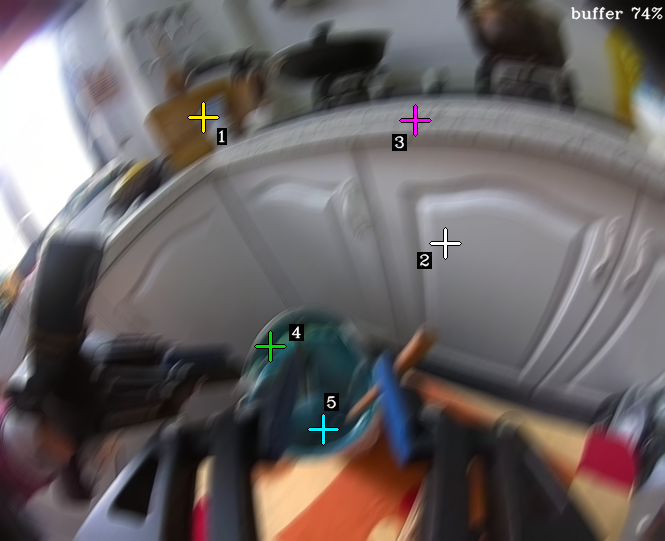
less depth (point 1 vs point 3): point 3
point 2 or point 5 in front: point 5
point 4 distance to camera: 0.232 metres
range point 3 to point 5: 0.359 metres
